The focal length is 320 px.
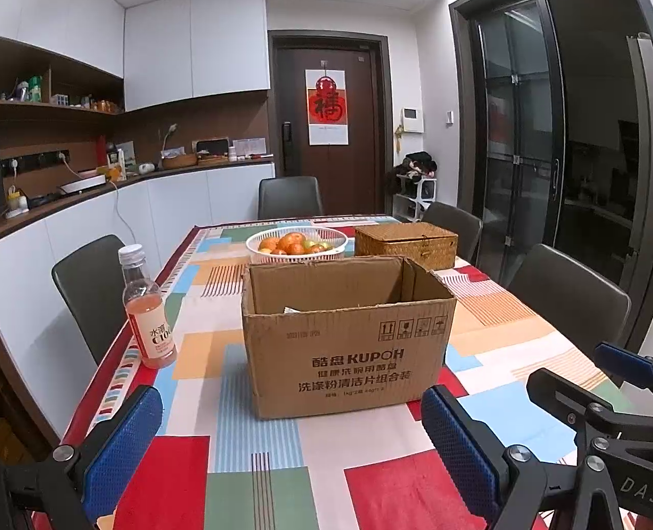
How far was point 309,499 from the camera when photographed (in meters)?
0.246

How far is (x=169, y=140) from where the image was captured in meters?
2.043

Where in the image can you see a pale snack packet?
(291, 310)

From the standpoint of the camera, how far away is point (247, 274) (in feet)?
1.296

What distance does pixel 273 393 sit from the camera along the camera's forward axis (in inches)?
12.82

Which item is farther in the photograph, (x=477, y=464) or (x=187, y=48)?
(x=187, y=48)

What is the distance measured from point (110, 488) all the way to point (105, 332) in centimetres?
88.4

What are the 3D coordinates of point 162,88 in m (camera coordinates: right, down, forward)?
(-1.045, -1.228, 1.666)

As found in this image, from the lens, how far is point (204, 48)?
163.5 centimetres

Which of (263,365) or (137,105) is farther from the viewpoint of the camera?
(137,105)

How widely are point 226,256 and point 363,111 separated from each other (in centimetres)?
212.4

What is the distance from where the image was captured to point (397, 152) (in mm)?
2463

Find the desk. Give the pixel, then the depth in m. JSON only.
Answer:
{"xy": [397, 507], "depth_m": 0.235}

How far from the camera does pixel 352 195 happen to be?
2.717 meters

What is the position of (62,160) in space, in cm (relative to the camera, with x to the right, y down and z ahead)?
(-153.3, -68.8, 130.9)

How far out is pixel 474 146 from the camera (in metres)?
1.881

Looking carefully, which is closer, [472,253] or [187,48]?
[472,253]

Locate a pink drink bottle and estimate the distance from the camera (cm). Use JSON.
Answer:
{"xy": [147, 313], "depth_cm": 39.7}

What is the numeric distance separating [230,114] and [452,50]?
1.707m

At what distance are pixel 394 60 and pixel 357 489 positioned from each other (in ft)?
9.158

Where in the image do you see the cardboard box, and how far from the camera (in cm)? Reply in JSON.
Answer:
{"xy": [348, 344], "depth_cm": 31.6}
